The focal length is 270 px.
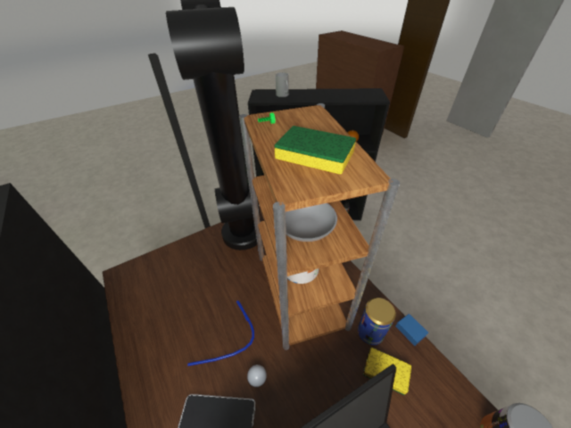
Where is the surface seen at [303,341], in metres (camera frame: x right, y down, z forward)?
(0.046, 0.322, 0.692)

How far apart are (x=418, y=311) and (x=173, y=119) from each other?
1.736m

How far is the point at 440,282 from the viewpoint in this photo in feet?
5.735

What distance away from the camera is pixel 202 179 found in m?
2.595

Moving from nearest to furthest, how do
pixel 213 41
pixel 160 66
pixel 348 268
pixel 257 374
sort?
pixel 213 41
pixel 257 374
pixel 348 268
pixel 160 66

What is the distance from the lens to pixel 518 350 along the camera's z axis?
1443mm

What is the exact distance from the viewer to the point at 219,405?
592 millimetres

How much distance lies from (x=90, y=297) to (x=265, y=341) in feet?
1.671

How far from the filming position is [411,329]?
0.684 m

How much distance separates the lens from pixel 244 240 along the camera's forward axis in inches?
35.20

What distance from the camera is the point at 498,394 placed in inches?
51.35

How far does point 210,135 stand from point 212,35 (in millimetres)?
209

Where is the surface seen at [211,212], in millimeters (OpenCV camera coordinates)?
(-609, -11, 2262)

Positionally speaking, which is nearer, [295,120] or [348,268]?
[295,120]

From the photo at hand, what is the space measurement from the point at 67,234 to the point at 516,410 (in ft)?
8.765

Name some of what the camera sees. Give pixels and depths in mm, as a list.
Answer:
- bowl (310, 222): 541 mm
- block (411, 329): 684 mm
- can (376, 321): 603 mm

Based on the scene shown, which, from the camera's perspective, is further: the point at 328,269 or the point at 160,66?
the point at 160,66

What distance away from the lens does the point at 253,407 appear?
0.587 m
